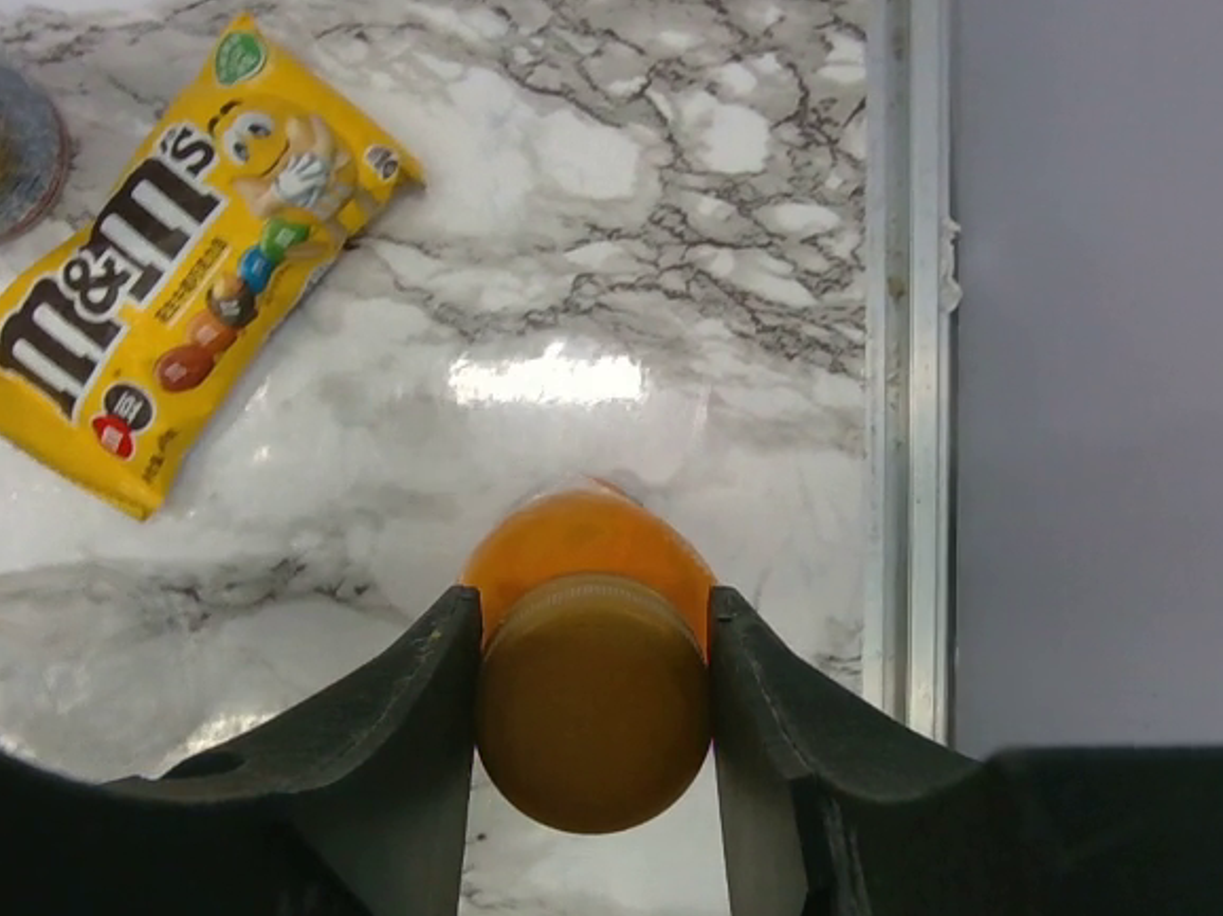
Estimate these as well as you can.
from the camera's view, the yellow candy pack is, relative to the cap at pixel x=591, y=701, on the left.
The depth of the cap at pixel x=591, y=701 relative to the yellow candy pack, from the camera's perspective: closer.
the on-screen vertical direction for getting the cap at pixel x=591, y=701 to the yellow candy pack is up
